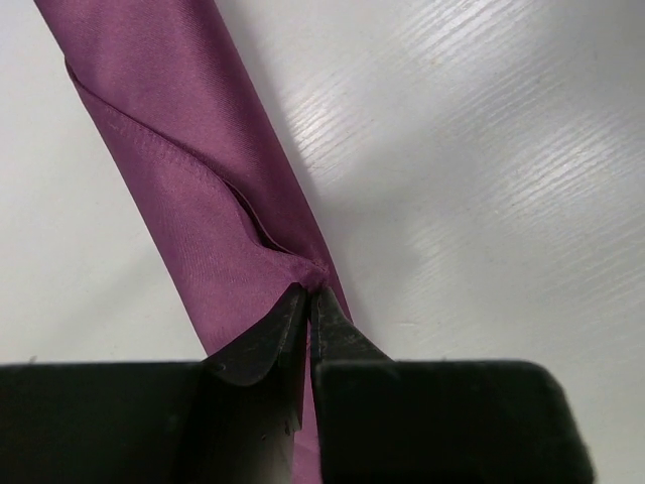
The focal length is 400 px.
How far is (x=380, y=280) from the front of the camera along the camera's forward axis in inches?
7.24

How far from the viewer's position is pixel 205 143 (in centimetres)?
16.4

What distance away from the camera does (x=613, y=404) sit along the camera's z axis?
0.186 m

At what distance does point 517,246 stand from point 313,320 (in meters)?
0.108

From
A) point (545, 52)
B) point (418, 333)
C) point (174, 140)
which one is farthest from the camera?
point (418, 333)

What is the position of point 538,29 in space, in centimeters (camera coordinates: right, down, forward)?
(7.8, -7.9, 14.2)

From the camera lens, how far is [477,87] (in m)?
0.151

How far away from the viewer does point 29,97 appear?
0.593 feet

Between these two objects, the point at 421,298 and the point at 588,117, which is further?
the point at 421,298

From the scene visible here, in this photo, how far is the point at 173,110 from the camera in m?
0.164

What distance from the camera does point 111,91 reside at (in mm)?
168

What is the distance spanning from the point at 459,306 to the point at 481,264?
22mm

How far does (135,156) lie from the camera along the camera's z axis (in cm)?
17.3

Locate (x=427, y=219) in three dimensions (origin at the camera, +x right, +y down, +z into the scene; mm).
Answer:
(44, -12, 171)

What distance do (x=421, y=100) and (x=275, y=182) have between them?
2.65 inches

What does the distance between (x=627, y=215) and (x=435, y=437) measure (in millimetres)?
173

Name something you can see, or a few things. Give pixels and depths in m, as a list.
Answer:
- napkin [190,172]: 0.167 m
